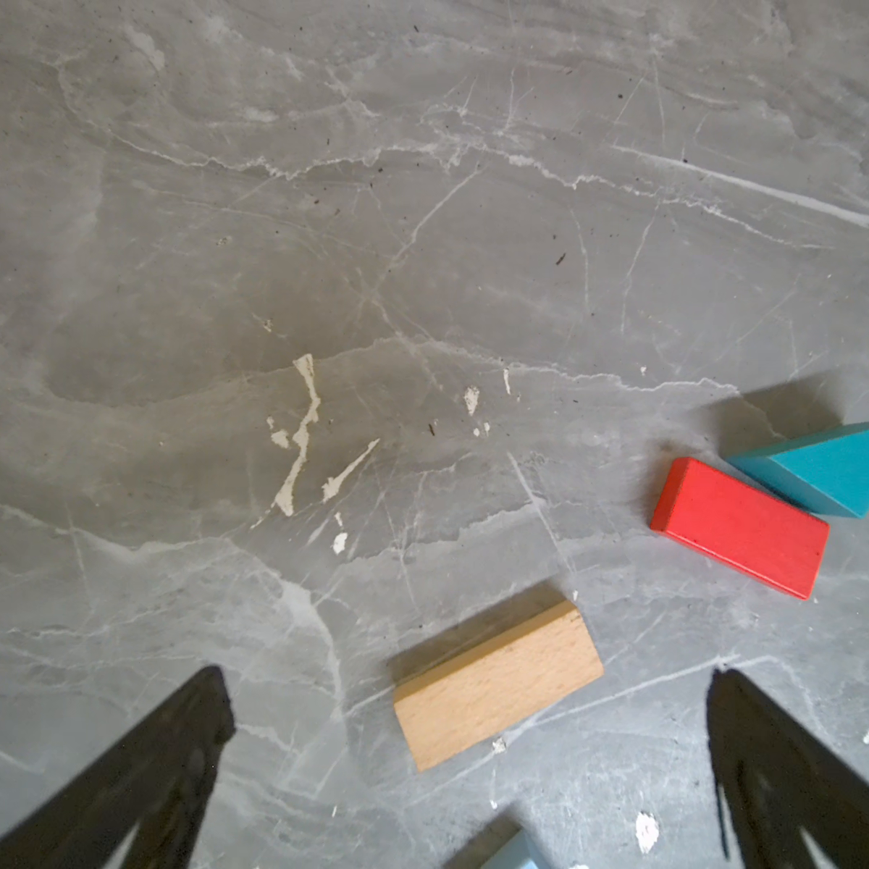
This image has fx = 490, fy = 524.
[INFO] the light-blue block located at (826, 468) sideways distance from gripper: right 131 millimetres
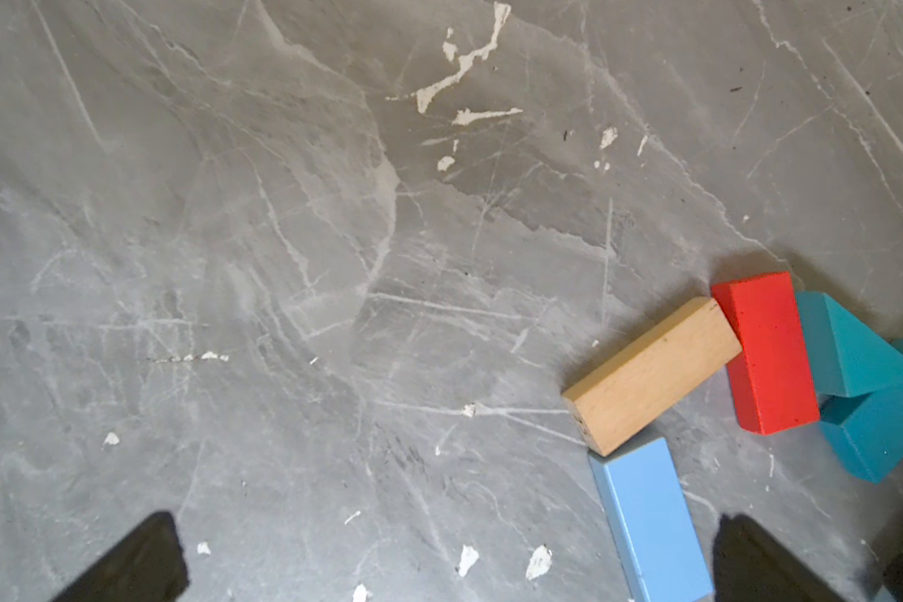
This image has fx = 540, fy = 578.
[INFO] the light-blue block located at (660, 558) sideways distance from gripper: right 87 millimetres
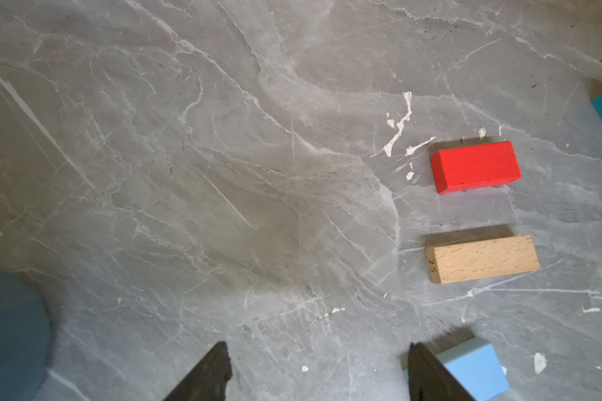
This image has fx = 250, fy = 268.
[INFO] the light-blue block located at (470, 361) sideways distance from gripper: right 102 millimetres
